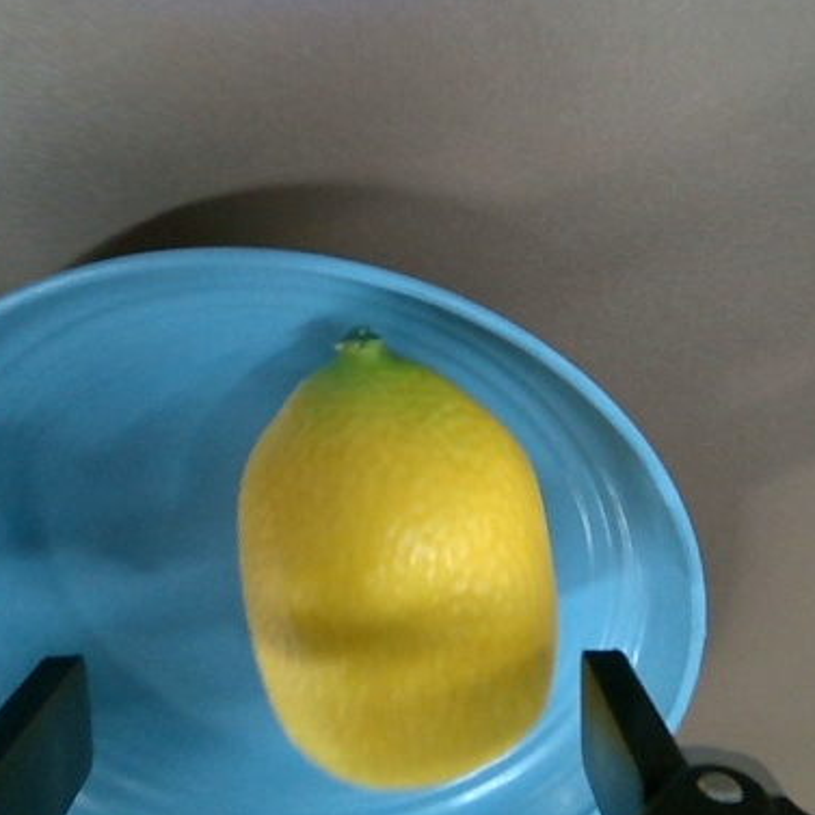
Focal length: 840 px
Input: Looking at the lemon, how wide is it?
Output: About 0.059 metres
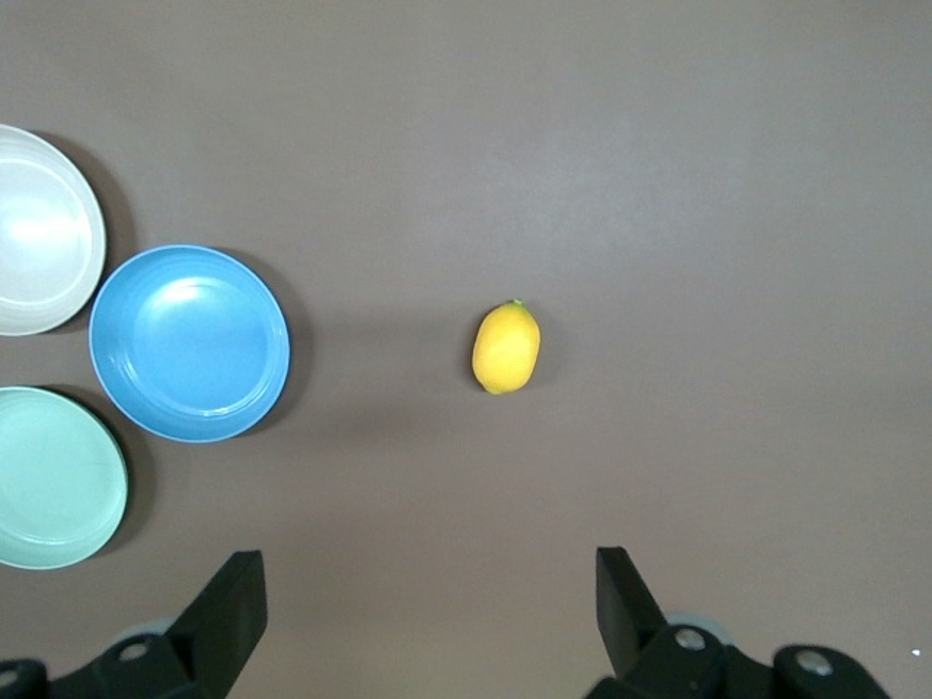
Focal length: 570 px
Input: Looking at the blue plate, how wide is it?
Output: About 0.199 metres
